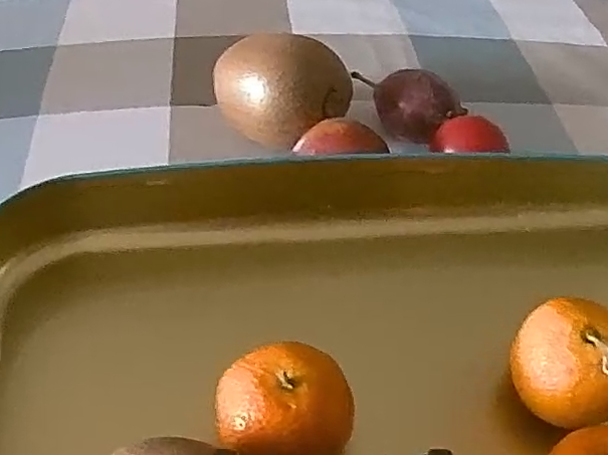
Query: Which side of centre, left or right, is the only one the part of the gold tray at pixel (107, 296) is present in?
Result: left
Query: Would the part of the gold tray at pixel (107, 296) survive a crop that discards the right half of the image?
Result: yes
